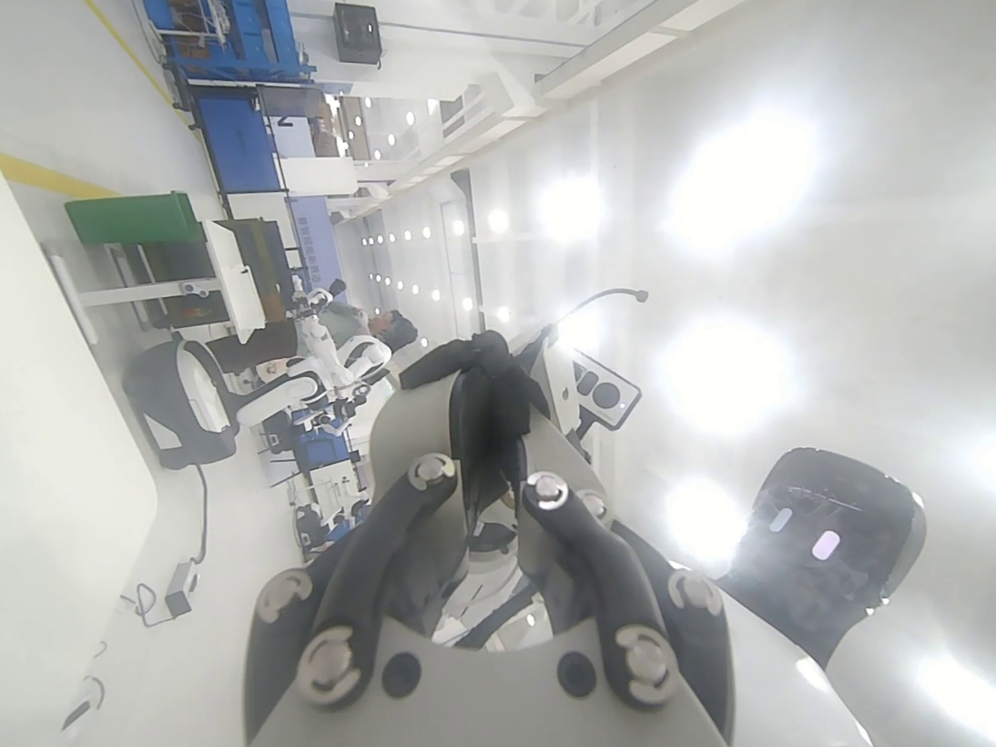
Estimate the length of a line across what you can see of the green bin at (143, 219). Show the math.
Physical size ≈ 22.2 cm
Edge pixels: (133, 196), (135, 242)
Size in pixels = √((135 - 133)² + (242 - 196)²) = 46 px
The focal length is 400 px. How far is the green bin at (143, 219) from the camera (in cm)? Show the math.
Depth = focal length · physical size / size in pixels = 400 · 22.2 / 46 = 193.0 cm
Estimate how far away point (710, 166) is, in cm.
599.4
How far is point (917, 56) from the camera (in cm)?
400.0
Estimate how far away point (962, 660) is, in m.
4.782
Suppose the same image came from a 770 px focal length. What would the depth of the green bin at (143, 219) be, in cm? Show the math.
Depth = focal length · physical size / size in pixels = 770 · 22.2 / 46 = 371.6 cm
